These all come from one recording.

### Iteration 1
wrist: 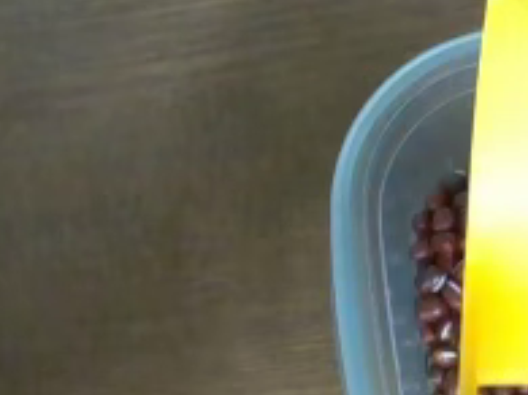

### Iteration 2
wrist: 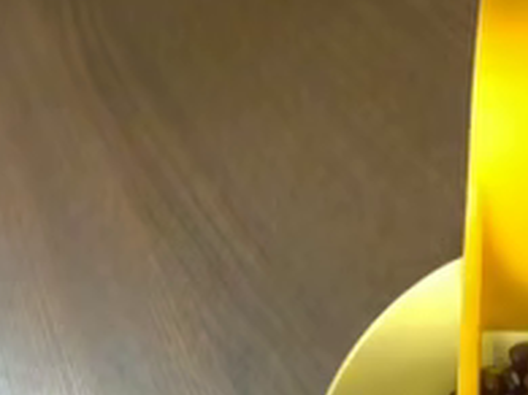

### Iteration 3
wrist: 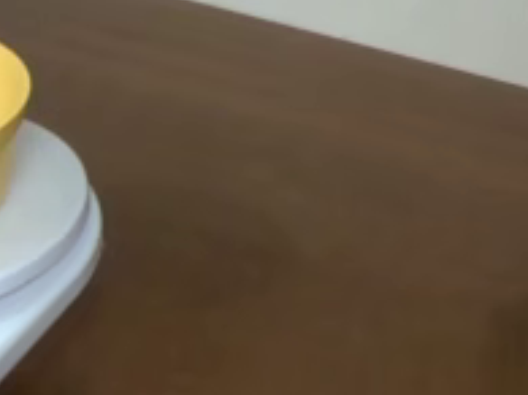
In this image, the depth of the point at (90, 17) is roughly 623 mm.
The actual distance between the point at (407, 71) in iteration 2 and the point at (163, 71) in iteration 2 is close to 158 mm.
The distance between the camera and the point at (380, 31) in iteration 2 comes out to 467 mm.
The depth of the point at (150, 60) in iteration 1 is 310 mm.
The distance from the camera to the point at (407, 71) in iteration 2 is 436 mm.
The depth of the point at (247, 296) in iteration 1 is 270 mm.
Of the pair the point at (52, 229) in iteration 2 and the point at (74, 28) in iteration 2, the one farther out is the point at (74, 28) in iteration 2.
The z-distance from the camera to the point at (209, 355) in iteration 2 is 381 mm.
